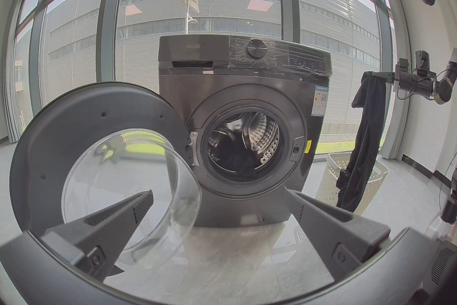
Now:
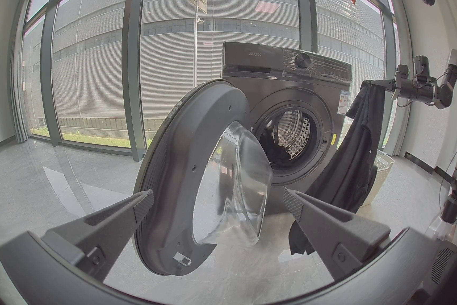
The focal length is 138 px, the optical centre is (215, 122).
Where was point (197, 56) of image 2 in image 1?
hidden
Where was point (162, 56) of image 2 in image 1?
[135, 56]
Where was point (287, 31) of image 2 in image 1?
[266, 25]
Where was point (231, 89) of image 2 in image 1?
[109, 92]
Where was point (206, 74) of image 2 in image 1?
hidden
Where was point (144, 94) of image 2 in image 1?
hidden
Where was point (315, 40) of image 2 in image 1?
[298, 35]
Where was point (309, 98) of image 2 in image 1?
[270, 96]
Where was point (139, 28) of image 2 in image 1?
[115, 29]
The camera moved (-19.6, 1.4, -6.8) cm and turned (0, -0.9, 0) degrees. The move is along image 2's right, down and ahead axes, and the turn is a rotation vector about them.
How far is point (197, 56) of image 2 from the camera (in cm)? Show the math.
Match in image 1: hidden, so can't triangulate
Estimated depth ≈ 103.9 cm
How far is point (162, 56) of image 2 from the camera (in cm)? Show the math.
Match in image 1: (135, 56)
Lens distortion: too large to triangulate
Estimated depth ≈ 105.2 cm
